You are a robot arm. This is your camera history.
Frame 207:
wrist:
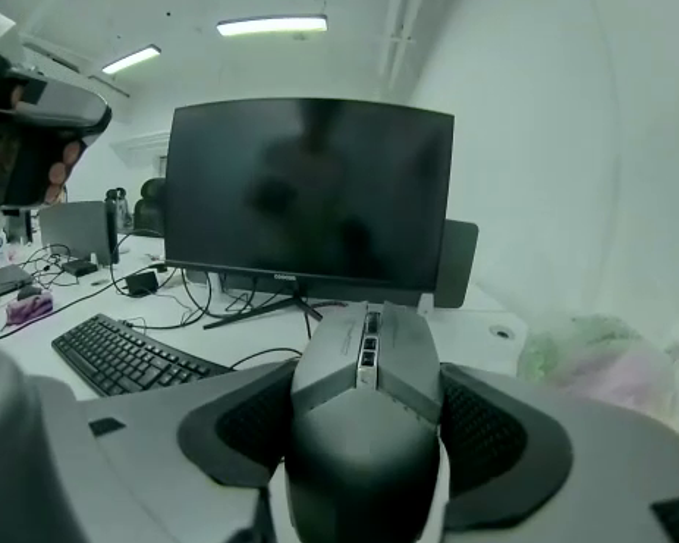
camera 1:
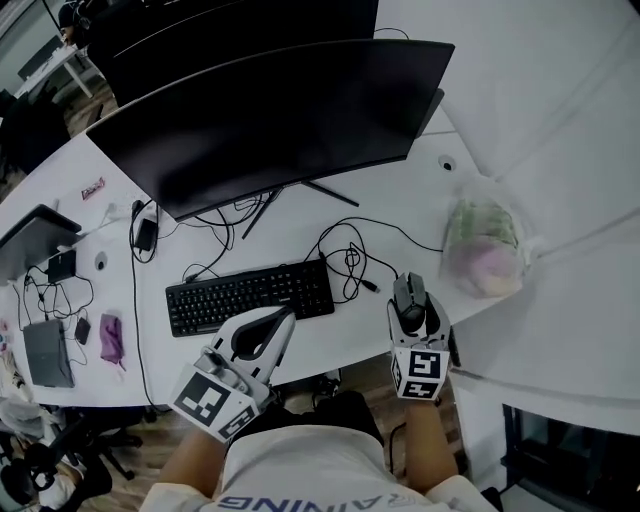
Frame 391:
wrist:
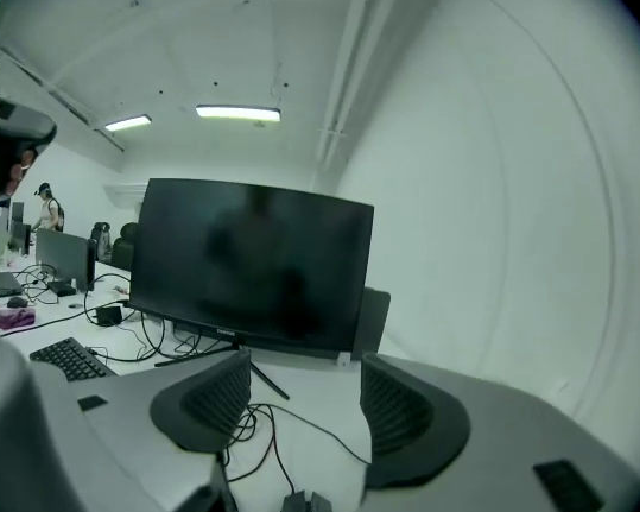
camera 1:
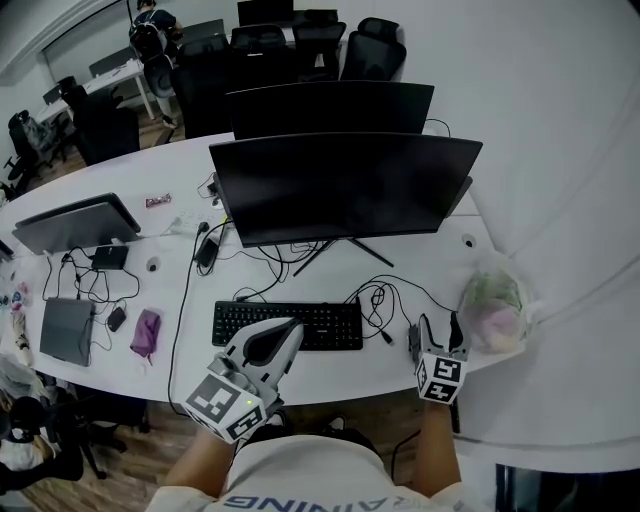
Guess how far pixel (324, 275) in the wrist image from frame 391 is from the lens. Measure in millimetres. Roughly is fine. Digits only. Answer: 410
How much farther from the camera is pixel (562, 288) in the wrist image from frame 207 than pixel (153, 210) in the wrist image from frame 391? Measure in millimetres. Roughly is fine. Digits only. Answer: 66
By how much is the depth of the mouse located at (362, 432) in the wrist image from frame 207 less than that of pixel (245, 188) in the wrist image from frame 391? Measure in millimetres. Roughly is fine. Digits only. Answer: 315
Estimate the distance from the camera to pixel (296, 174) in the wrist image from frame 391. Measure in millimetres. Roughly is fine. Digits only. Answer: 3223
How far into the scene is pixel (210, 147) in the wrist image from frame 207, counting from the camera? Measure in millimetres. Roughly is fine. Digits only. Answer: 401
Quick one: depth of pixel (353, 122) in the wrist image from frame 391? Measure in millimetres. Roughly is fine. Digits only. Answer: 2311
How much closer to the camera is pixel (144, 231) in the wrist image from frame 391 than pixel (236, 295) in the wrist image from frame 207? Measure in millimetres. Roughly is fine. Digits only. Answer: 266
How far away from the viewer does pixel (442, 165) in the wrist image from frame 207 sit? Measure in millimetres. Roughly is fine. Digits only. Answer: 373
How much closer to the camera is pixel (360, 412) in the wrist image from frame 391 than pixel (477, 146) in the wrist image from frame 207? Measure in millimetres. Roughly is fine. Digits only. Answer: 565
